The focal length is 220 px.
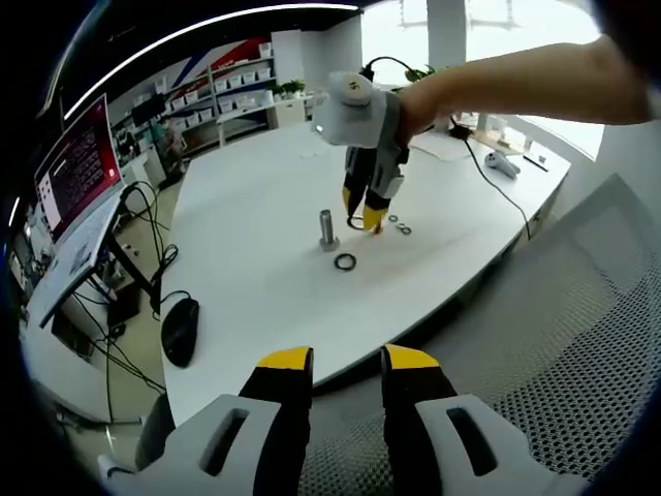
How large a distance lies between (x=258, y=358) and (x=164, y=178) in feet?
15.009

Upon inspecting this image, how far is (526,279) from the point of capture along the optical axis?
293 mm

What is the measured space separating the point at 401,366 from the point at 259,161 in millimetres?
778

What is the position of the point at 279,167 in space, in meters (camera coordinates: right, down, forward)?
(-0.197, -0.258, 0.631)

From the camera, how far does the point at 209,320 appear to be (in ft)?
0.911

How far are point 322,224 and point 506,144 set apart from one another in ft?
3.906

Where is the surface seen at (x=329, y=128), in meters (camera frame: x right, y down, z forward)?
(-0.011, -0.111, 0.177)

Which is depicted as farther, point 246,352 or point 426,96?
point 246,352

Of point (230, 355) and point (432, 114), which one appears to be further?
point (230, 355)

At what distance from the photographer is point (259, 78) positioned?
12.100 ft

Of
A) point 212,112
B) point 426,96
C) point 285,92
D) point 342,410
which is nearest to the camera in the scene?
point 426,96

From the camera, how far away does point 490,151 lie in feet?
2.390

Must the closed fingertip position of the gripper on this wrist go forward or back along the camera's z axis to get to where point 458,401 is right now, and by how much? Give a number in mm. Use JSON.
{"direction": "back", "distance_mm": 71}

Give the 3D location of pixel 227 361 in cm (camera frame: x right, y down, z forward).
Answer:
(-15.2, 14.7, 23.5)

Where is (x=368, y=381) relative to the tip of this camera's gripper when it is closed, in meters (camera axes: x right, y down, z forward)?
(0.033, 0.103, 0.098)

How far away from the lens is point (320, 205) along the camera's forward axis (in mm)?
462

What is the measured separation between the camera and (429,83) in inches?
6.62

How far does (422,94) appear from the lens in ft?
0.573

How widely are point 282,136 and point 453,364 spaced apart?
103.9 centimetres

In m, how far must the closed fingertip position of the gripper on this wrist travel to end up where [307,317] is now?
0.166

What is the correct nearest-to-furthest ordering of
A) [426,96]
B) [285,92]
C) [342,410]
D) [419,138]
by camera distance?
[426,96]
[342,410]
[419,138]
[285,92]

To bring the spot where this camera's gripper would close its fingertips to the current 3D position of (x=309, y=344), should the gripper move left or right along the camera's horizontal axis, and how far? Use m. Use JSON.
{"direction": "left", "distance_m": 0.038}

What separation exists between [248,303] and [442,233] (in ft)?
1.165

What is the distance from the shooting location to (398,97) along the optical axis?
0.601 feet

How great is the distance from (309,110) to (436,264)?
346.5 cm

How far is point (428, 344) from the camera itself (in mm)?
249

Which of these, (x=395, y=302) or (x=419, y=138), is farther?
(x=419, y=138)
